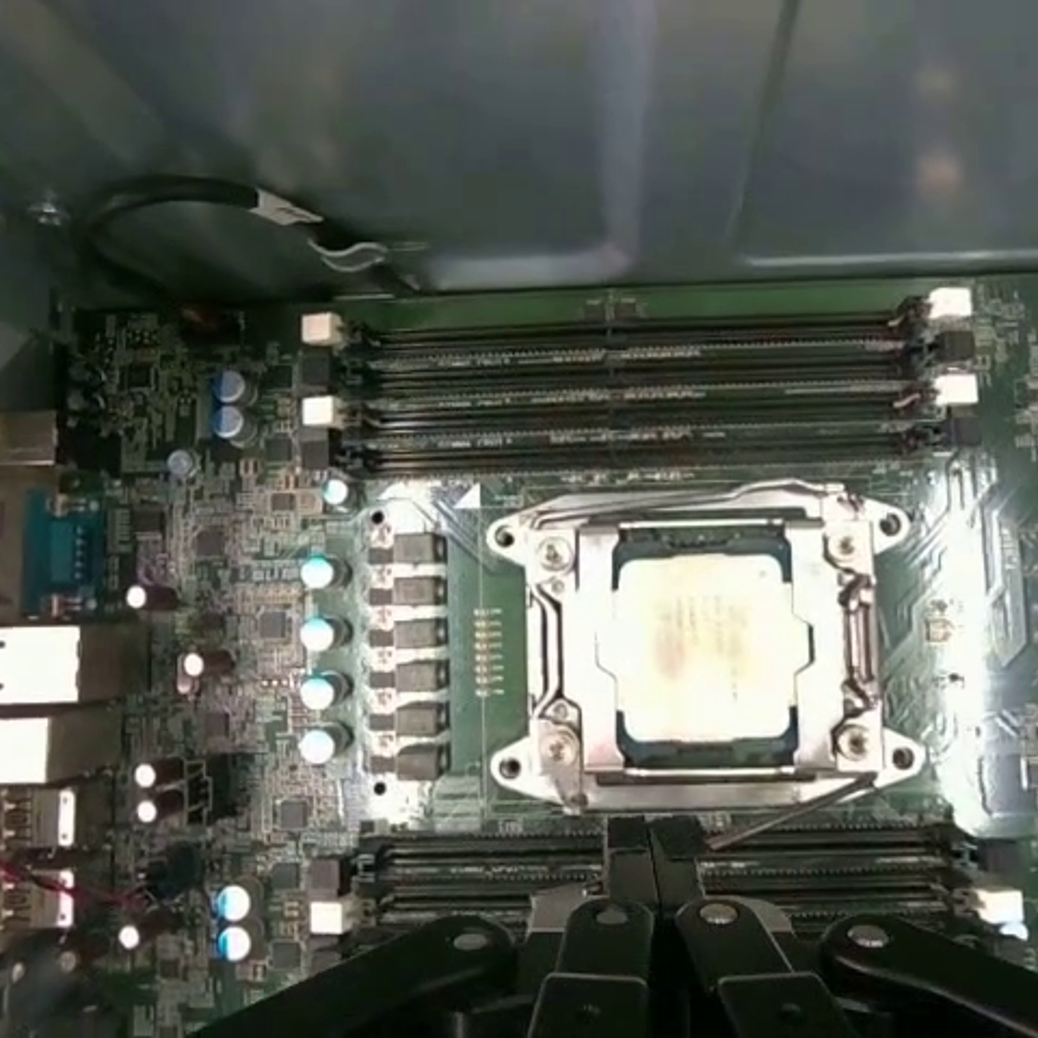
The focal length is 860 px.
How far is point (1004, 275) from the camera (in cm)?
21.5
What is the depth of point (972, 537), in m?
0.209
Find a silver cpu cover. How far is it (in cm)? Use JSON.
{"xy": [703, 649], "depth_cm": 20.1}
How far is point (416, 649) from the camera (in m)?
0.210
